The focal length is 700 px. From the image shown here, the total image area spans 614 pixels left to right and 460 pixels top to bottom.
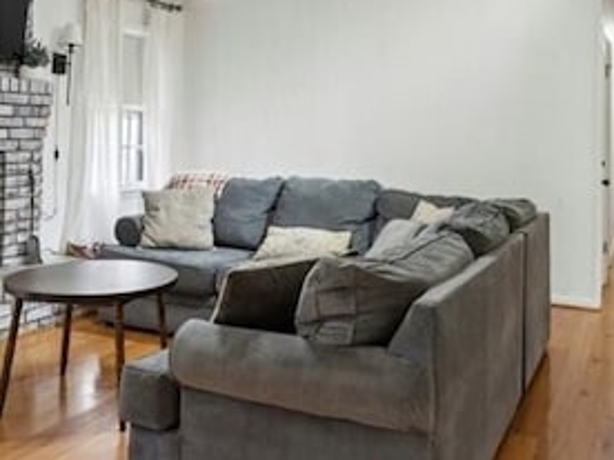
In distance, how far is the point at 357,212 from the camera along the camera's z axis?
4.74 meters

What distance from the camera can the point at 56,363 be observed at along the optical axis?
388 centimetres

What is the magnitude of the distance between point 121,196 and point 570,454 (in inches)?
161

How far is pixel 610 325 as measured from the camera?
4.62m

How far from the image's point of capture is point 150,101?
19.7ft

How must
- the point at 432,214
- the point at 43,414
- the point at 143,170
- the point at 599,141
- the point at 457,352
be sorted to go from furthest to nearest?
1. the point at 143,170
2. the point at 599,141
3. the point at 432,214
4. the point at 43,414
5. the point at 457,352

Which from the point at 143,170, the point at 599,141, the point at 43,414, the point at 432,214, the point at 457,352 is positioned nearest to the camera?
the point at 457,352

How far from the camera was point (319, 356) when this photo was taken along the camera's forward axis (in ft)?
6.46

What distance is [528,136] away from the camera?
201 inches

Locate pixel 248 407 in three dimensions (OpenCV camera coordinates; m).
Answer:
(-0.17, 0.51, 2.12)

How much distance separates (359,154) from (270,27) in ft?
4.60

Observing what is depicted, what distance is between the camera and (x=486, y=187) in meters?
5.30

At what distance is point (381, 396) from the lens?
186cm

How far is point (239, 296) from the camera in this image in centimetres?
219

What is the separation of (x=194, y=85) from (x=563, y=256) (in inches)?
140

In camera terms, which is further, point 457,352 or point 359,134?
point 359,134

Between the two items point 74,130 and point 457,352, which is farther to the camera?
point 74,130

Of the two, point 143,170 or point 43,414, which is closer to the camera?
point 43,414

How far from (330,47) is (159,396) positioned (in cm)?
414

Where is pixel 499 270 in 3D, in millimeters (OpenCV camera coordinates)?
(710, 142, 2591)

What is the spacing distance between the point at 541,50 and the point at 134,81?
10.9 ft

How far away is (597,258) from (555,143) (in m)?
0.87

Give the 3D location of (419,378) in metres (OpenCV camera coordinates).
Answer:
(0.29, 0.37, 1.83)
